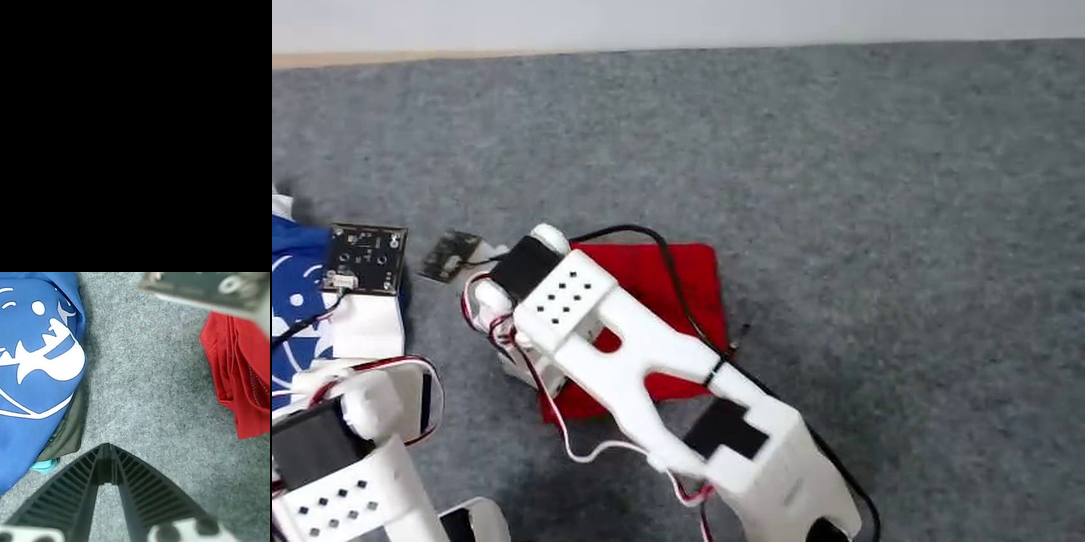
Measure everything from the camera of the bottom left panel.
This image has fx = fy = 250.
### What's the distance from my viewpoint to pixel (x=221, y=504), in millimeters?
Its depth is about 232 millimeters.

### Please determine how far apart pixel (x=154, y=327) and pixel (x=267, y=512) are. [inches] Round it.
The distance is about 8 inches.

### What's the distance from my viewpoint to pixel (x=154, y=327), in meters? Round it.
It's 0.25 meters away.

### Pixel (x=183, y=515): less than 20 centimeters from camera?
yep

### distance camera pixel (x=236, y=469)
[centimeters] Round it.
Maybe 23 centimeters.

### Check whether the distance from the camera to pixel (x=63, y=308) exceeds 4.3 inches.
yep

